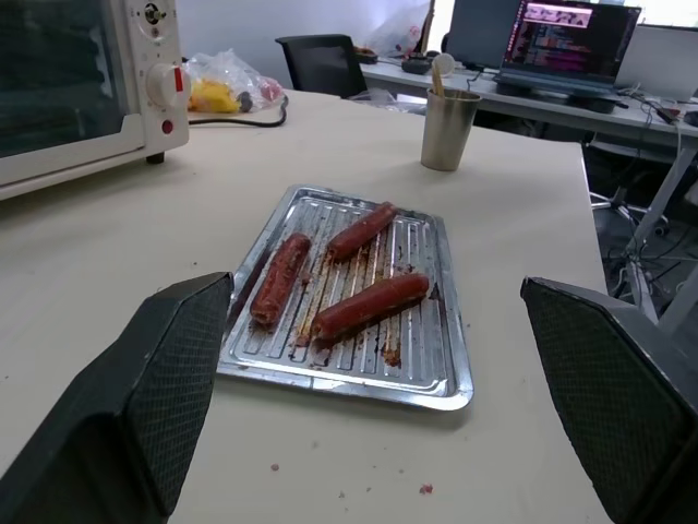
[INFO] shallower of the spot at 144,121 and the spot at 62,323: the spot at 62,323
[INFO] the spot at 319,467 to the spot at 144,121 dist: 337mm
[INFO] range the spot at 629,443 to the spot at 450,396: 149mm
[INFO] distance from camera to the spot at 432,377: 223mm
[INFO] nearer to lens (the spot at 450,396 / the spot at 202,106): the spot at 450,396
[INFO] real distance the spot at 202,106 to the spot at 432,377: 564mm
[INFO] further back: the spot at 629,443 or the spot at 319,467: the spot at 319,467
